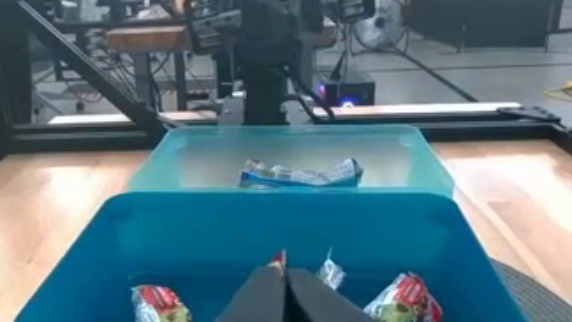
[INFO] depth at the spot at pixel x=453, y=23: 563.9 centimeters
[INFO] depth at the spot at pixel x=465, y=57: 548.9 centimeters
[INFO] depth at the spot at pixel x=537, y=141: 75.4 centimeters
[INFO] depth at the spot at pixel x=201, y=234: 43.9 centimeters
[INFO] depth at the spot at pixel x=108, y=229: 40.9 centimeters
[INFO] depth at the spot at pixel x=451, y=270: 39.6 centimeters
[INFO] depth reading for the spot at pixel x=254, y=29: 55.9 centimeters
